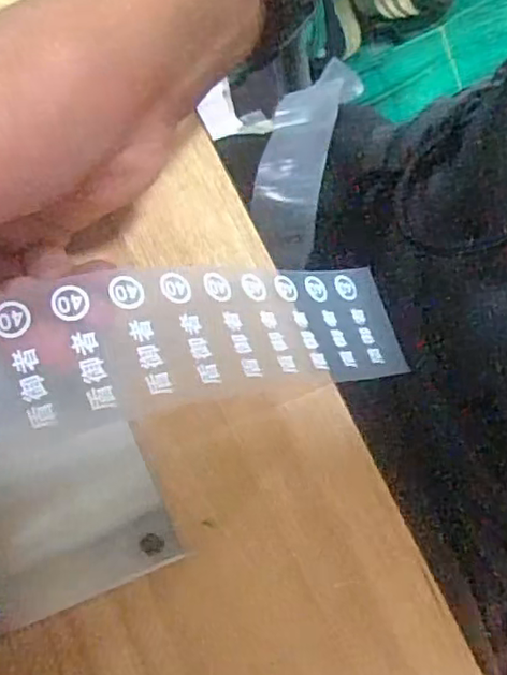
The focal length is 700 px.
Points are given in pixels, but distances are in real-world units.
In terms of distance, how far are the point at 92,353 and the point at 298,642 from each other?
0.362ft

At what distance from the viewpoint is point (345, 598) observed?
215 millimetres

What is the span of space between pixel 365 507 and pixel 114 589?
0.275ft

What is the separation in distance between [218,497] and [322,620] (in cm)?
5.0

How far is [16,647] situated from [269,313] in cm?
12.8

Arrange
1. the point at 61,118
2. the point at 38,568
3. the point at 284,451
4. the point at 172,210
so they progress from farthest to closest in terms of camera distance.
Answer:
the point at 172,210 > the point at 284,451 > the point at 38,568 > the point at 61,118

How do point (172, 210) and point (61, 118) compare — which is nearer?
point (61, 118)

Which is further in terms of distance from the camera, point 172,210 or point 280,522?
point 172,210

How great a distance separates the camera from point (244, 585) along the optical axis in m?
0.214

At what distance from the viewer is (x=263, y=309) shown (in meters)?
0.229

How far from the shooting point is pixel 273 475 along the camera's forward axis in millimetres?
225

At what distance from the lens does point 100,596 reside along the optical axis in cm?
20.6

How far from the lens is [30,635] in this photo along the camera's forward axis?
0.197m

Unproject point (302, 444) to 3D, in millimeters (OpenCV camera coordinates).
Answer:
(16, 36, 228)

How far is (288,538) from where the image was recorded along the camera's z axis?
0.220 meters

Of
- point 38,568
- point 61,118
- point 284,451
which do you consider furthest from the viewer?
point 284,451

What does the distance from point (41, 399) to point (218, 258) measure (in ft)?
0.294

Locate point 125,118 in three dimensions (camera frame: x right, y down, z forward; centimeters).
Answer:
(-3.5, -5.8, 19.1)

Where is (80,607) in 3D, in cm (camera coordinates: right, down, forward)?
(-5.3, 8.3, 20.4)

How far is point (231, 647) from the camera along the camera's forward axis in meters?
0.210

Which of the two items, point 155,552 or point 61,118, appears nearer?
point 61,118

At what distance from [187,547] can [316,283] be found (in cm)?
10.4

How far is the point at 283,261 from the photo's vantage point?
43.2 cm
